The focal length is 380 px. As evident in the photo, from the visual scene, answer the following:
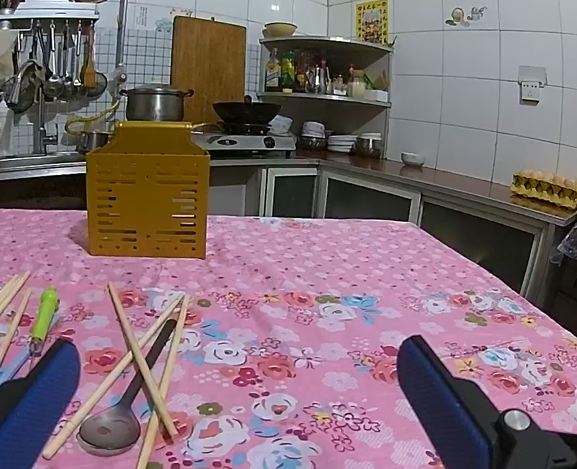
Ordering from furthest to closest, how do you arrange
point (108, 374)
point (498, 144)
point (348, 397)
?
point (498, 144) > point (348, 397) > point (108, 374)

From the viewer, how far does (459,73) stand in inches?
65.89

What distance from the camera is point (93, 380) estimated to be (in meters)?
0.230

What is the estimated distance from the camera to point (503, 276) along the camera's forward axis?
116.9 centimetres

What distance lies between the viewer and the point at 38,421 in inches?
2.76

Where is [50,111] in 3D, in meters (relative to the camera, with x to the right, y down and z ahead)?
(-1.024, -0.544, 1.380)

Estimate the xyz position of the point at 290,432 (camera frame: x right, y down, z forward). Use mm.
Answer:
(4, 122, 216)

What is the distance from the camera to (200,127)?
1.849m

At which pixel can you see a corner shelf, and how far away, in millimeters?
(326, 73), 1920 millimeters

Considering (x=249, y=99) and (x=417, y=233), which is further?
(x=249, y=99)

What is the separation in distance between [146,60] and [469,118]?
160.3 cm

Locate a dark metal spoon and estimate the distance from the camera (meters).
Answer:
(116, 426), 0.192 meters

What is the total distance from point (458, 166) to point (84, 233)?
1.754 m

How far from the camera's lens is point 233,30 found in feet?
6.104

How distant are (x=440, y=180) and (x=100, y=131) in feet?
4.860

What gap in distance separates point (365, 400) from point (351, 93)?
1941 mm

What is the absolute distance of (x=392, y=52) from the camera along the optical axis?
6.390ft

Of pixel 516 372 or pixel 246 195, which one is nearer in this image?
pixel 516 372

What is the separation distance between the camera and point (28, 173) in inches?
38.21
